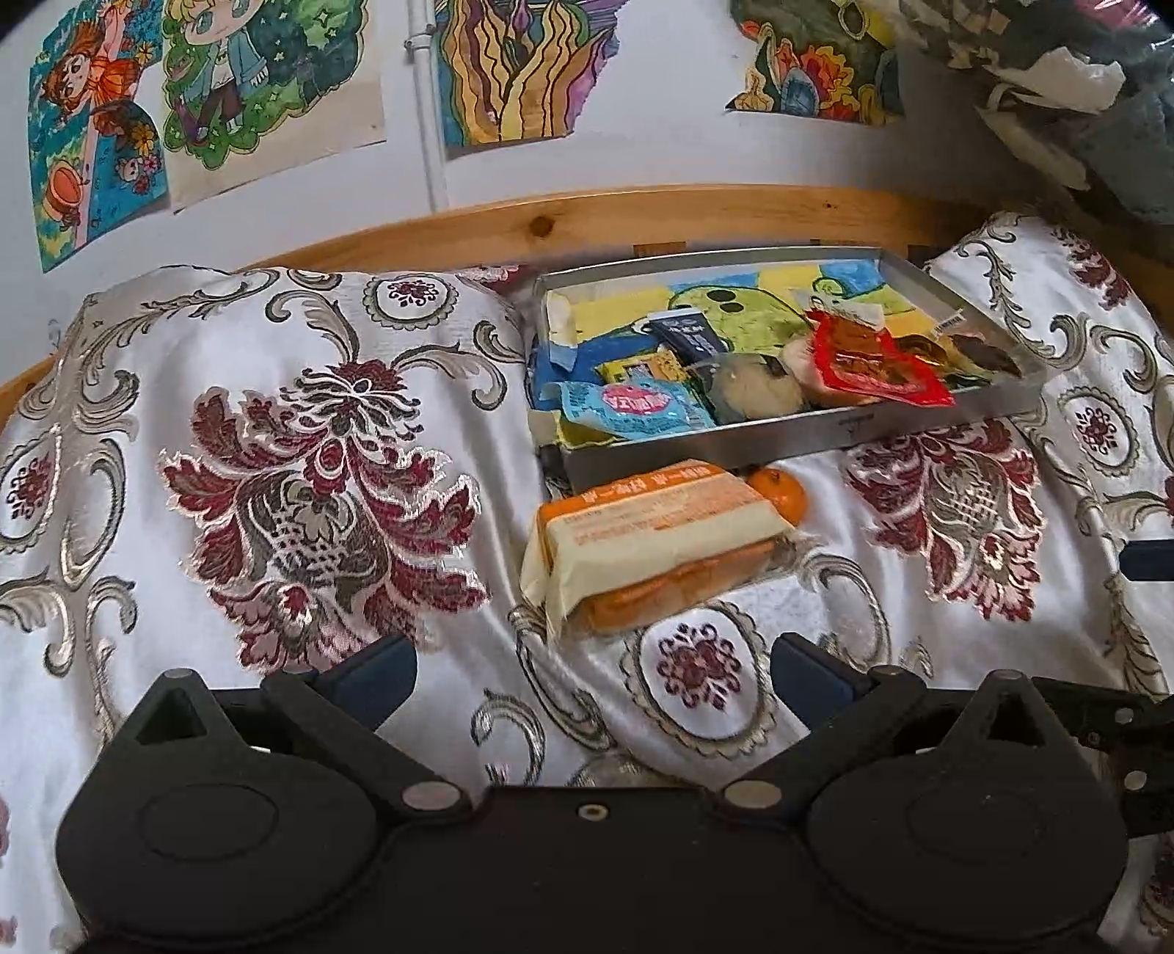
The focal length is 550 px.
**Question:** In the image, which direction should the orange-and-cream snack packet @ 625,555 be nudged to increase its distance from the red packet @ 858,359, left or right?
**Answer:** Left.

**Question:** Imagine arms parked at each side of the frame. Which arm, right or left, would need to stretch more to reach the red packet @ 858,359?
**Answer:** Left.

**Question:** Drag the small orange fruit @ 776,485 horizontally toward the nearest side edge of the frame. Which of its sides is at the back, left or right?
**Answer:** Left.

